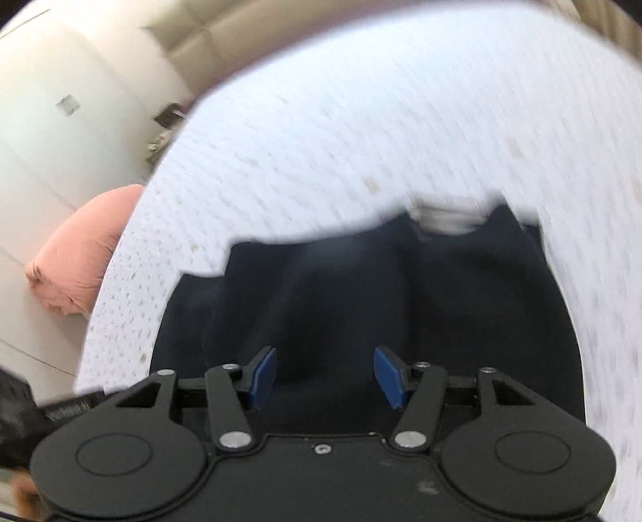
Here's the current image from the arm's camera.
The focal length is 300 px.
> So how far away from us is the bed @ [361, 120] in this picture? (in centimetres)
54.3 centimetres
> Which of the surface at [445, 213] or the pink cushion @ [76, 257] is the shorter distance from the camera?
The surface at [445, 213]
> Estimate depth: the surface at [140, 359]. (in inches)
19.0 inches
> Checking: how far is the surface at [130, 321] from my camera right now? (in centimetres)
55.3 centimetres
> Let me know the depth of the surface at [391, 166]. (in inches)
17.6 inches
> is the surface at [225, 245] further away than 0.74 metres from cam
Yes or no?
No
